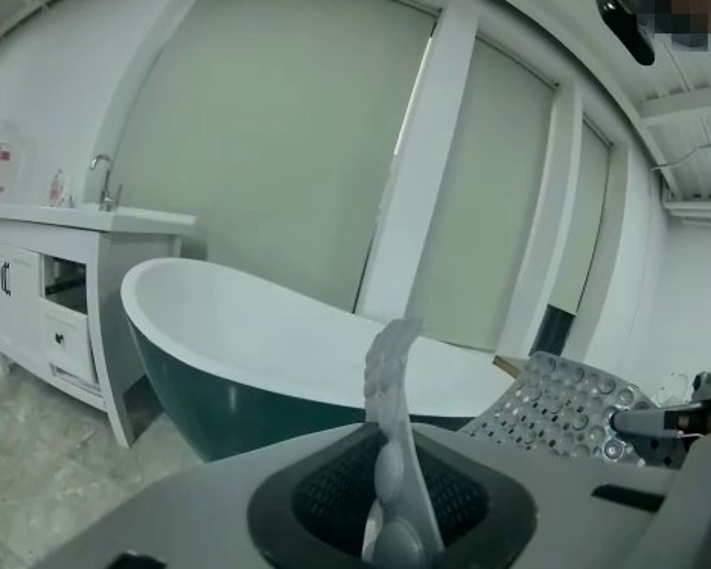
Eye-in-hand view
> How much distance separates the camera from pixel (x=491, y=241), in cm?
about 123.3 cm
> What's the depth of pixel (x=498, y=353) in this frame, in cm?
about 133.5 cm
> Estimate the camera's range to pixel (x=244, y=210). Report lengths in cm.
about 105.2 cm
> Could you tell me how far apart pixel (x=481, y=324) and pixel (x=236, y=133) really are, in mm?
about 1745 mm
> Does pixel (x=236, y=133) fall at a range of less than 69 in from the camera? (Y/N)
Y
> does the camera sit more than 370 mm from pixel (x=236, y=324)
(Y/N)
Y
